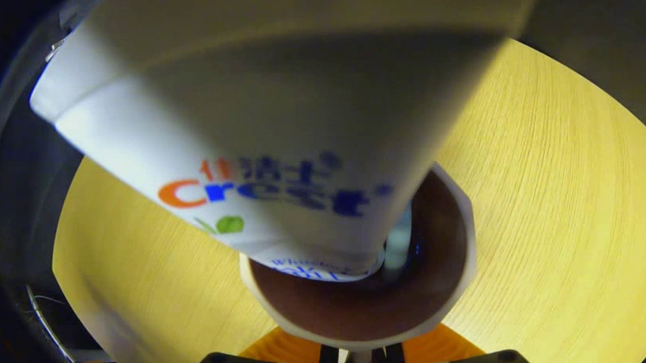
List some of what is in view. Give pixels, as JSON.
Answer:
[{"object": "tube", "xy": [278, 133]}, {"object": "cup", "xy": [460, 266]}]

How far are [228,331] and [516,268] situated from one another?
286 millimetres

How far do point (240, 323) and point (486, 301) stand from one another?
0.760 feet

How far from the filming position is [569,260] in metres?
0.12

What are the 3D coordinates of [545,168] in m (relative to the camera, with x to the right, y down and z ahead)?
(0.185, -0.014, 0.154)

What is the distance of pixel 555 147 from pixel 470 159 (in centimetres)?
9.6

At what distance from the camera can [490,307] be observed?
134 mm

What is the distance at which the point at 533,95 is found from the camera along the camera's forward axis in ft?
0.58

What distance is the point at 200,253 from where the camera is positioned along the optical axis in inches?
10.43

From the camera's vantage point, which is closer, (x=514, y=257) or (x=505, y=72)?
(x=514, y=257)

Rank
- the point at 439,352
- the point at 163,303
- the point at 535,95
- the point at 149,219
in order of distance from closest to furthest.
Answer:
the point at 439,352 → the point at 535,95 → the point at 163,303 → the point at 149,219

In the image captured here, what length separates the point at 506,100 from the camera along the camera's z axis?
0.18 meters

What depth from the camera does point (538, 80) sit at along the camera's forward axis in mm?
179

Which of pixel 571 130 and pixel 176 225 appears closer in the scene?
pixel 571 130

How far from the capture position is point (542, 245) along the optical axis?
13.6 cm

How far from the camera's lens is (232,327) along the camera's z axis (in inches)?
8.62

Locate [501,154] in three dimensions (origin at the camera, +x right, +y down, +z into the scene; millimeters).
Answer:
(143, -26, 168)

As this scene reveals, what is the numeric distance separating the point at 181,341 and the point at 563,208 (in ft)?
1.55
